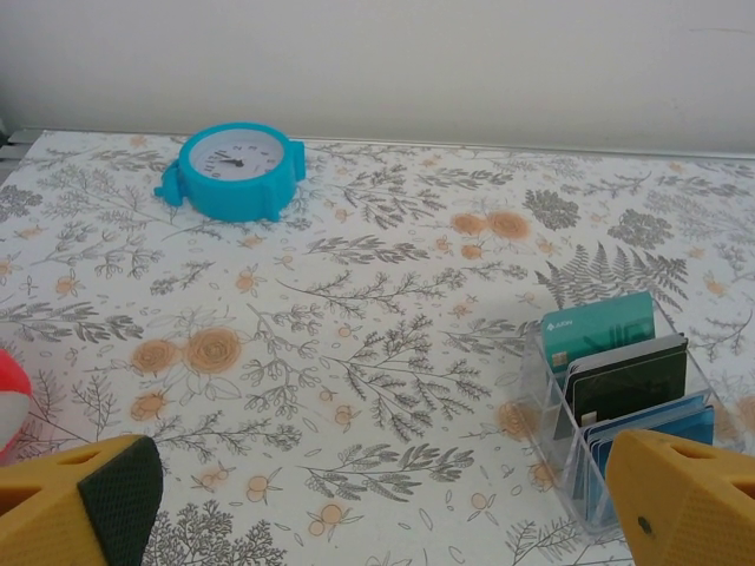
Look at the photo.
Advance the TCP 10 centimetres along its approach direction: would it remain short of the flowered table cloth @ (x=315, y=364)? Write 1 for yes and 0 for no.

1

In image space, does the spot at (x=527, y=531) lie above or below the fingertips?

below

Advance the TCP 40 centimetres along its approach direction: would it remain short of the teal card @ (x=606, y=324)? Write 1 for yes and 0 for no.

0

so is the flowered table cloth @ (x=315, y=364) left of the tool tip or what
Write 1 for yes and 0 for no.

1

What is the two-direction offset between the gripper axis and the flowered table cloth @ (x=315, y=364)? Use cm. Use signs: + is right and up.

[-4.6, -12.6]

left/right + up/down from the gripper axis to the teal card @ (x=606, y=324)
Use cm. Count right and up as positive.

[15.0, -8.3]

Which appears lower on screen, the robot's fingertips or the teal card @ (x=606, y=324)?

the robot's fingertips

